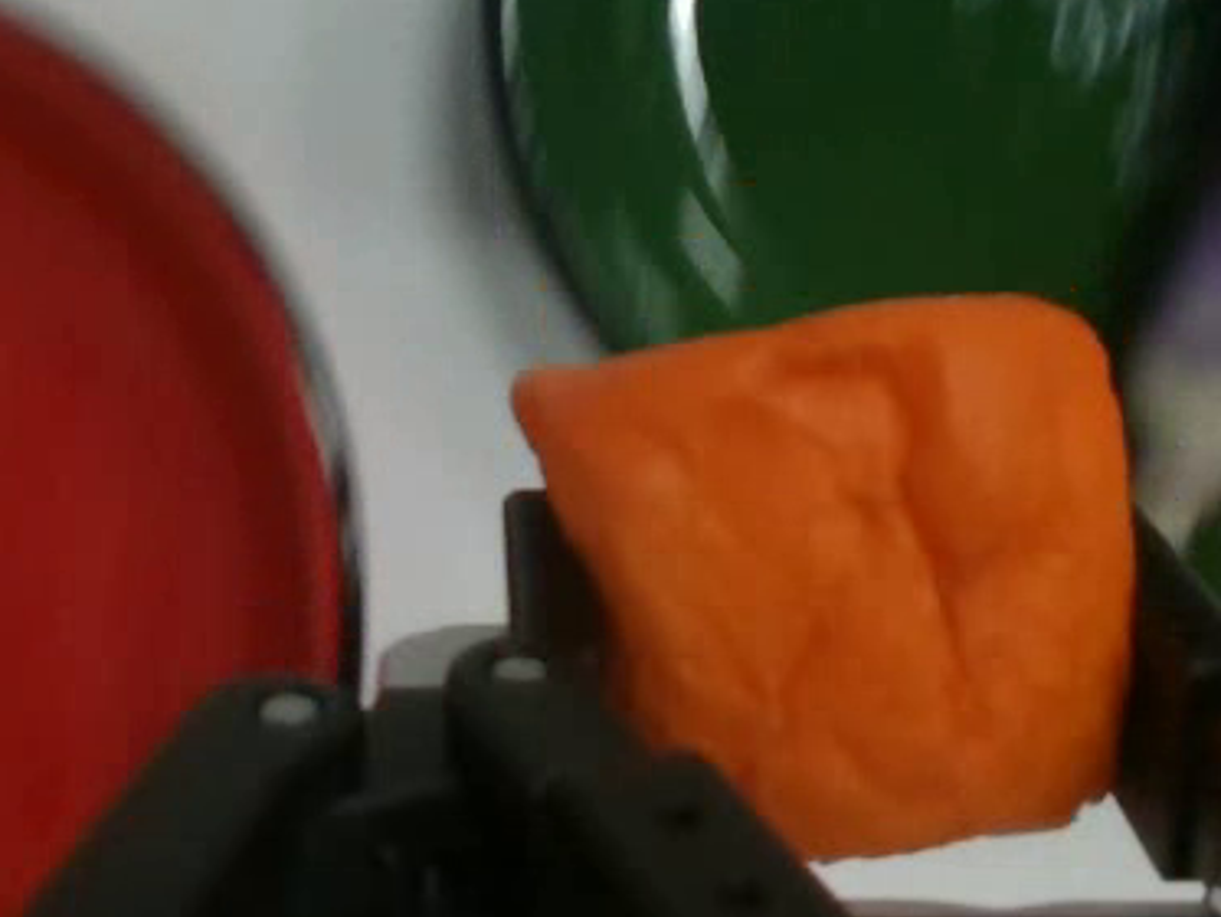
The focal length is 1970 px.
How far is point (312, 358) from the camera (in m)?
0.326
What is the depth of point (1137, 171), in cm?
33.3
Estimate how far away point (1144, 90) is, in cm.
33.5
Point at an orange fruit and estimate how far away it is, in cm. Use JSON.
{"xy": [852, 571], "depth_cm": 15.2}
